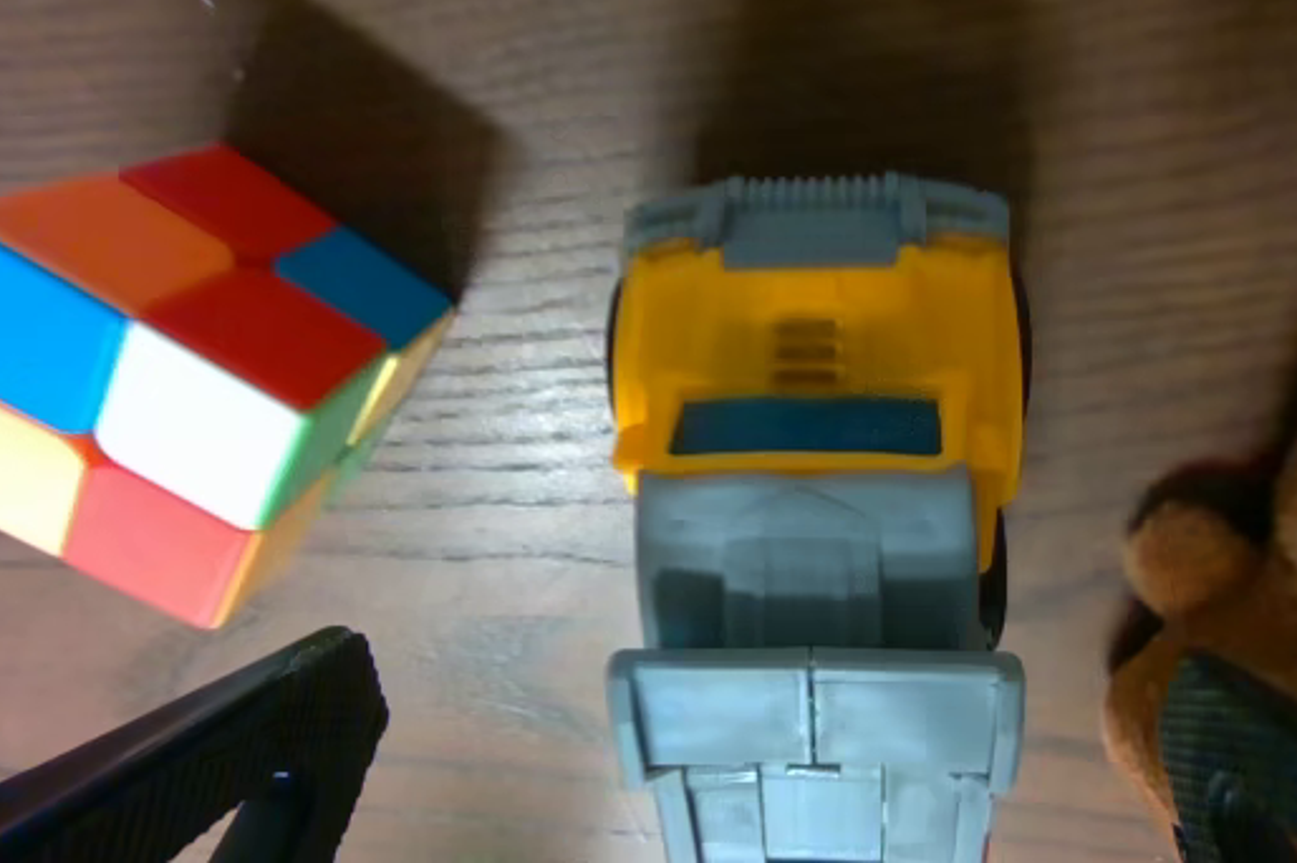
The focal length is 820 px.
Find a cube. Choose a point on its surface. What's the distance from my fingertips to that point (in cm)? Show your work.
Where the fingertips would meet: pixel (755, 706), depth ≈ 9.5 cm
Cube: pixel (200, 336), depth ≈ 10.8 cm
Forward = object depth − fingertip depth = 10.8 − 9.5 = 1.3 cm
Right of the fingertips ≈ -7.4 cm
Down from the fingertips ≈ -4.4 cm
Straight-line distance = √(forward² + right² + down²) = √(1.3² + (-7.4)² + (-4.4)²) = 8.7 cm
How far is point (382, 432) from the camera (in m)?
0.166
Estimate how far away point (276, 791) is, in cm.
8.2
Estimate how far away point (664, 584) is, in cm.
9.4
